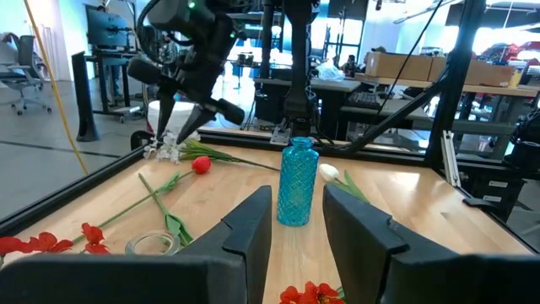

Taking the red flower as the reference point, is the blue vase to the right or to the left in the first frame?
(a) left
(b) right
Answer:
b
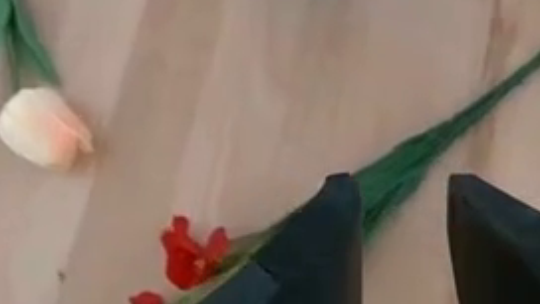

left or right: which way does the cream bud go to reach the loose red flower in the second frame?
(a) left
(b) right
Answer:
b
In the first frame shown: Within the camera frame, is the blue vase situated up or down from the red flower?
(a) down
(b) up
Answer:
b
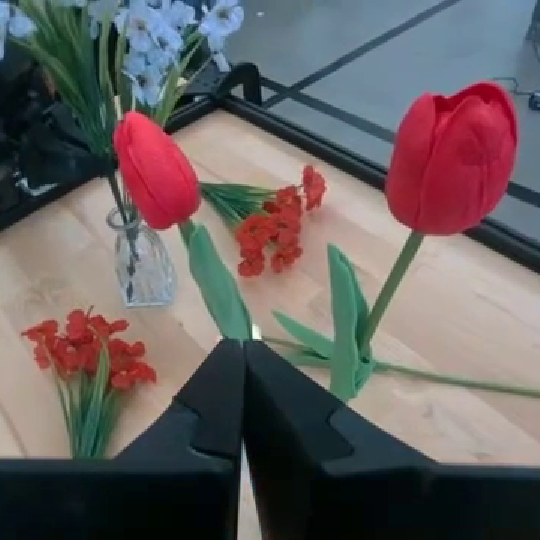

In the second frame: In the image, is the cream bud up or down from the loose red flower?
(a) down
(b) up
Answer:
b
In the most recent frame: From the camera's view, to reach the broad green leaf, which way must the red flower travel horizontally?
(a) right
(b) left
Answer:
b
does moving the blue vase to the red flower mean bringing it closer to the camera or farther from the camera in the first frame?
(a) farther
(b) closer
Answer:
b
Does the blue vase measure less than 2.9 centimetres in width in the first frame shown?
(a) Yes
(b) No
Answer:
b
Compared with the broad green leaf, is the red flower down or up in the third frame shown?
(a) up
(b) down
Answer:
a
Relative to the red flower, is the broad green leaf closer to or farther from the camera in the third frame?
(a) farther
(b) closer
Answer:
a
